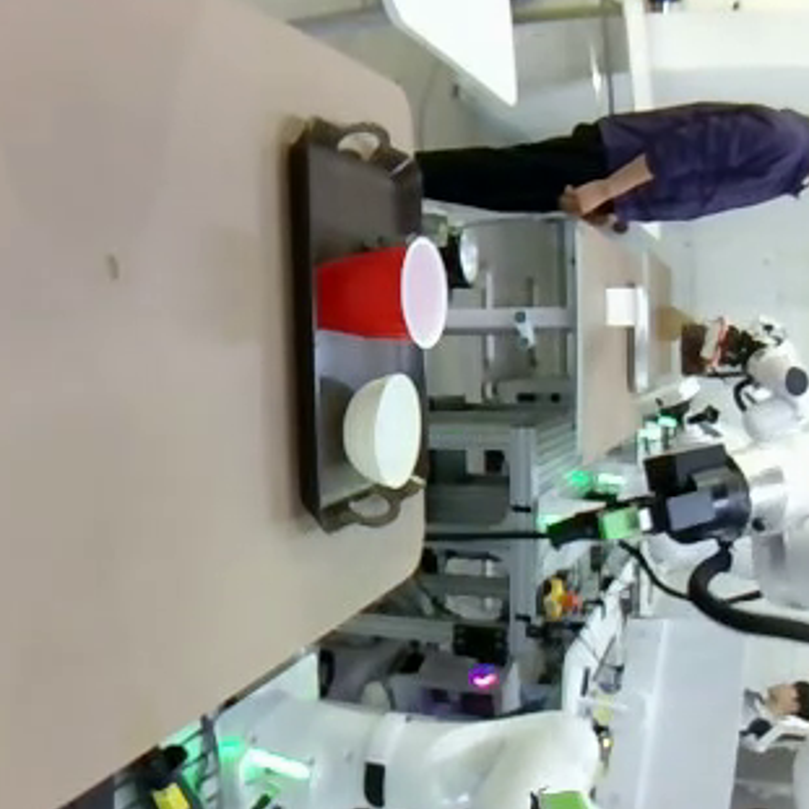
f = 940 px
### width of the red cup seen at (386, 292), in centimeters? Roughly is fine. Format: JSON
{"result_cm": 9}

